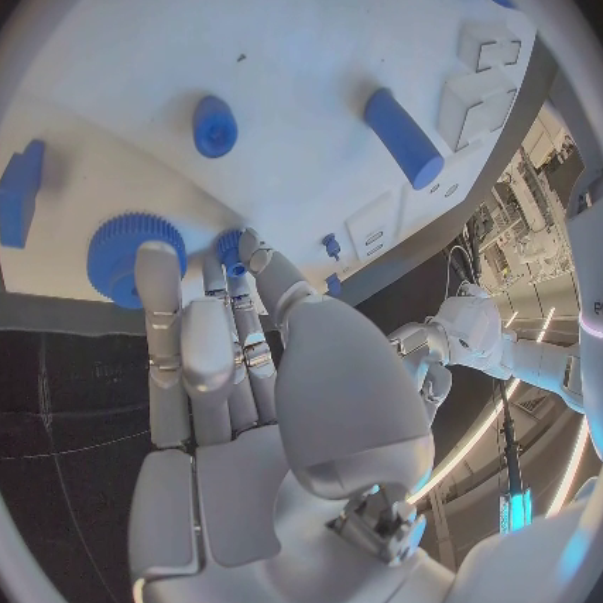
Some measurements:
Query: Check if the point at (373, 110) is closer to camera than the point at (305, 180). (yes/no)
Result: yes
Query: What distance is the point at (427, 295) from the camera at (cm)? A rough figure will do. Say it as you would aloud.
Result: seventy-one centimetres
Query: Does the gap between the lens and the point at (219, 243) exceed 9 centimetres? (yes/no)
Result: yes
